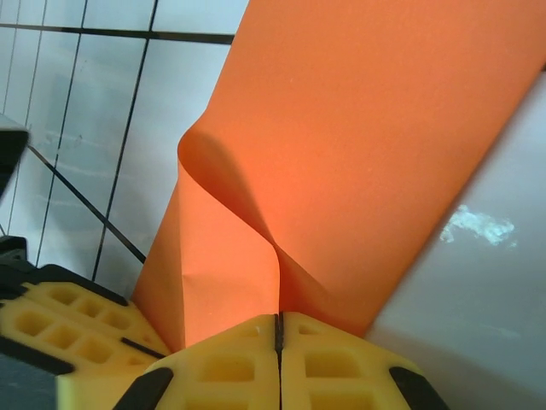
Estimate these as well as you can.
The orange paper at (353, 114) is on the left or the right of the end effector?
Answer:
Right.
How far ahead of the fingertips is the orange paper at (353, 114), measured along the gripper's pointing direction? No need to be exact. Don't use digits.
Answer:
Twenty-one millimetres.
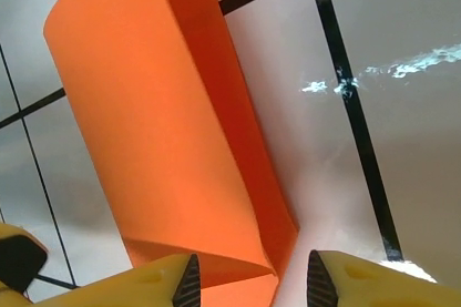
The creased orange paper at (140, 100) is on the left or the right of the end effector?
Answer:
Left.
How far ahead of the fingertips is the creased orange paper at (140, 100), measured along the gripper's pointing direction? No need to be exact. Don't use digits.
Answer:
Fifty-two millimetres.
